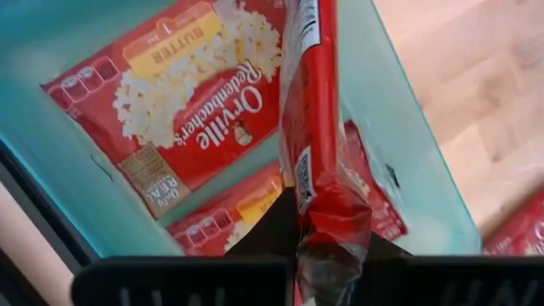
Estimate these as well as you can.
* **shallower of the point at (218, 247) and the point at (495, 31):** The point at (218, 247).
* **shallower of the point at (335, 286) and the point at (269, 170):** The point at (335, 286).
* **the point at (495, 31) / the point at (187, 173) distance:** 29 centimetres.
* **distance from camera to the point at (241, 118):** 17 centimetres.
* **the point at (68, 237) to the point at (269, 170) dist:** 13 centimetres.
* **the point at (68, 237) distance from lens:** 17 centimetres.
